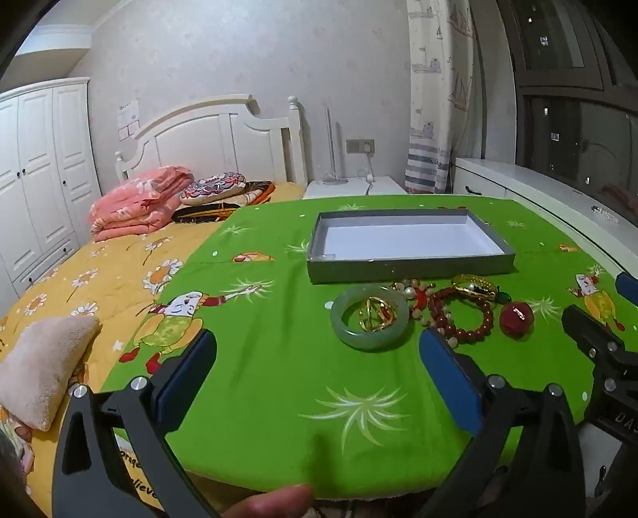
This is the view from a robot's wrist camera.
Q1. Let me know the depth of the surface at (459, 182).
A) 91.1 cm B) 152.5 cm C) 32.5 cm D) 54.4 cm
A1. A

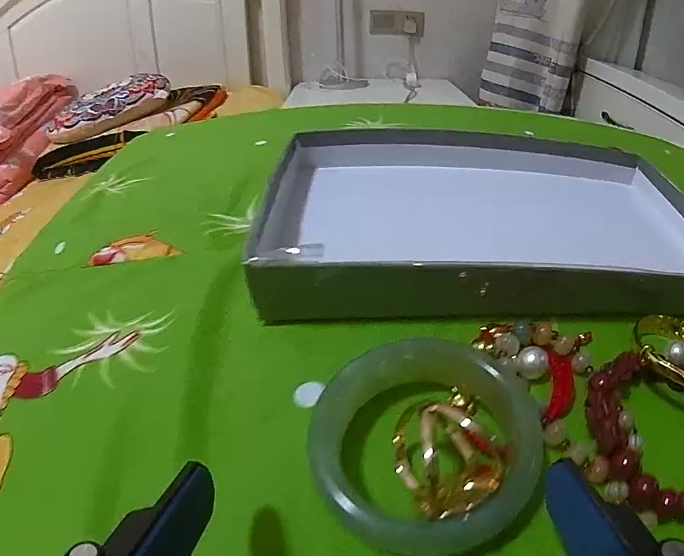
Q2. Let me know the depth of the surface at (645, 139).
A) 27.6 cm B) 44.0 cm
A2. B

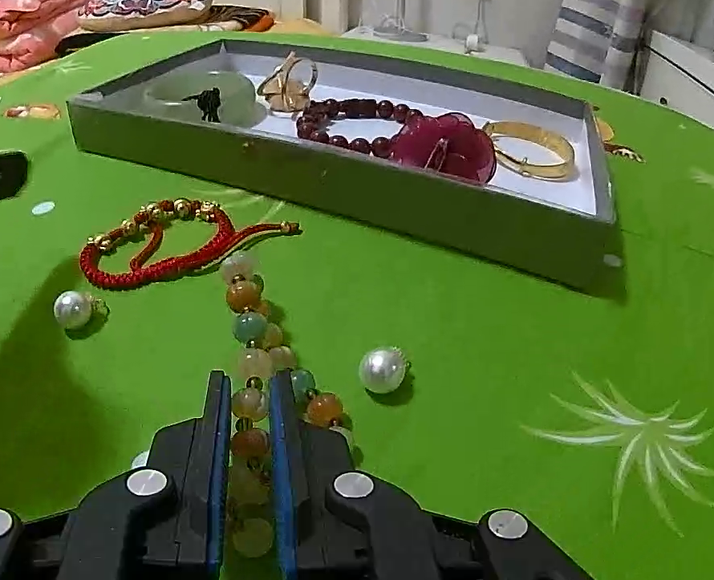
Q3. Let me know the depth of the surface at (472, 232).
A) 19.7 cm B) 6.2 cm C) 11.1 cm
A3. A

